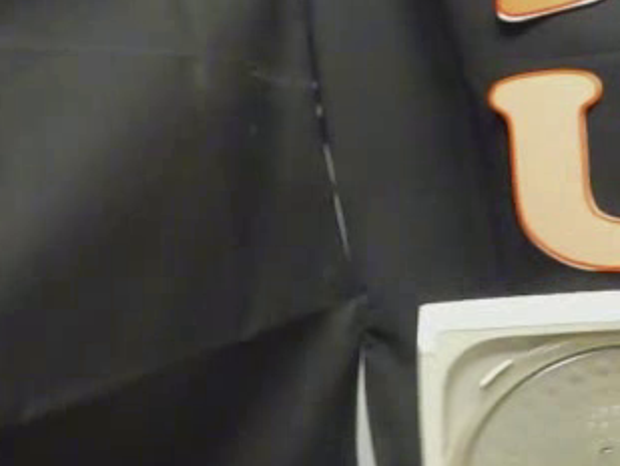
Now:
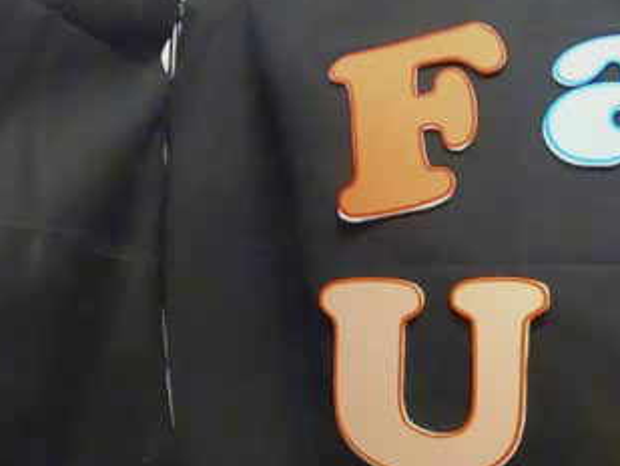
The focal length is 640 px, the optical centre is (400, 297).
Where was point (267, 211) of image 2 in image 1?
[417, 28]
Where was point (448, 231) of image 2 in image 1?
[613, 24]
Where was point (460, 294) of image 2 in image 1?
out of view
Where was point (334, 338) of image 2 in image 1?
[509, 135]
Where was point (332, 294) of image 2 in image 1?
[502, 91]
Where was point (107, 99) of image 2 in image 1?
out of view
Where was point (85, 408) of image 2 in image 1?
[265, 237]
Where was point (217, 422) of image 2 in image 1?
[398, 244]
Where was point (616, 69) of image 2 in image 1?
out of view
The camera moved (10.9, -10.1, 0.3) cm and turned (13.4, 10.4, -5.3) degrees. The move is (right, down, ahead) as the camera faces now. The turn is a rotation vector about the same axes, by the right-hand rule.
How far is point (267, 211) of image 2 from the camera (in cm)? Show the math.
In image 1: (417, 28)
Lens distortion: too large to triangulate
Estimated depth ≈ 103.7 cm
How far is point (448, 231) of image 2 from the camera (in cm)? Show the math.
In image 1: (613, 24)
Lens distortion: too large to triangulate
Estimated depth ≈ 91.2 cm
